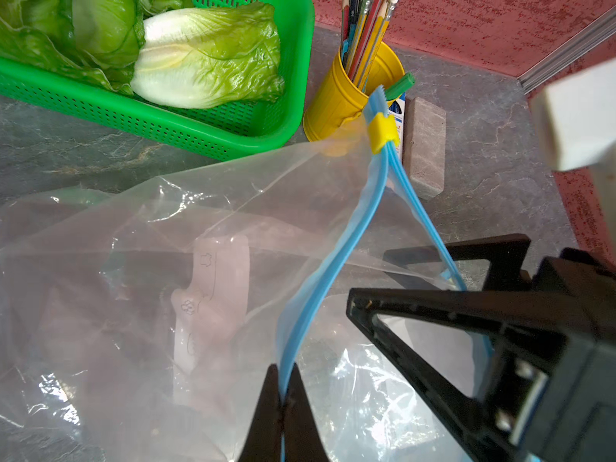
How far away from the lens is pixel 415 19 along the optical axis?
1.730 feet

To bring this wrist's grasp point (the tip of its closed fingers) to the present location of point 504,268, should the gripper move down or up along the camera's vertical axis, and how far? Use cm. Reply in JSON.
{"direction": "up", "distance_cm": 2.9}

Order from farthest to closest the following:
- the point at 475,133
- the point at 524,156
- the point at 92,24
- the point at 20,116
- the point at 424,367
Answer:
the point at 524,156, the point at 475,133, the point at 20,116, the point at 92,24, the point at 424,367

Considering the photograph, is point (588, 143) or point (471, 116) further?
point (471, 116)

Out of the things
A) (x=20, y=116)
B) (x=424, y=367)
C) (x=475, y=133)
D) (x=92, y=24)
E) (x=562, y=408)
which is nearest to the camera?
(x=562, y=408)

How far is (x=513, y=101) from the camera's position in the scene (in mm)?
648

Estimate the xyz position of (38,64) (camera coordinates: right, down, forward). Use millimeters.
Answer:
(-219, -126, 187)

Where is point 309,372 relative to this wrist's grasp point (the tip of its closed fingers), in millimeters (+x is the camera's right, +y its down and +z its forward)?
(10, 105, 211)

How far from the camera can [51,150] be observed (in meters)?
0.26

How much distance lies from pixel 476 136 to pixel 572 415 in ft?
1.93

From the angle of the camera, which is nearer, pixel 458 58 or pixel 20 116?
pixel 20 116

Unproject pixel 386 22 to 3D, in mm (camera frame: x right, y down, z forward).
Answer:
(74, -187, 256)

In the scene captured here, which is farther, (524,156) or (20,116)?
(524,156)

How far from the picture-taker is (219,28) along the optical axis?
275mm

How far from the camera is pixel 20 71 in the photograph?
0.18 m

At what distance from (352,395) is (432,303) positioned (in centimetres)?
25.5

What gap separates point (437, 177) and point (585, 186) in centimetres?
46.5

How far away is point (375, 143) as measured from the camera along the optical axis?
0.11 meters

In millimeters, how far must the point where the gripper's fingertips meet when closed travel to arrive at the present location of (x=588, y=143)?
135

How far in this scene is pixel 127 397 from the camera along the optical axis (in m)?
0.23

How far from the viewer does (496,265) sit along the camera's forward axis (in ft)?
0.55

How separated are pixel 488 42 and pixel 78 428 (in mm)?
900

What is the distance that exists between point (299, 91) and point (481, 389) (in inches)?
11.03

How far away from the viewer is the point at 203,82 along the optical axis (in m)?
0.28

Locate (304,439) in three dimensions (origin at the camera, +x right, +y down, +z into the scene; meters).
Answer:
(-0.001, 0.047, 0.063)

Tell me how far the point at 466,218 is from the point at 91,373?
56.2 centimetres

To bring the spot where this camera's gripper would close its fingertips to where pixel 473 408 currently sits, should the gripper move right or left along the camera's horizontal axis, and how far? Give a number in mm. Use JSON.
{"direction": "right", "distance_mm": 73}
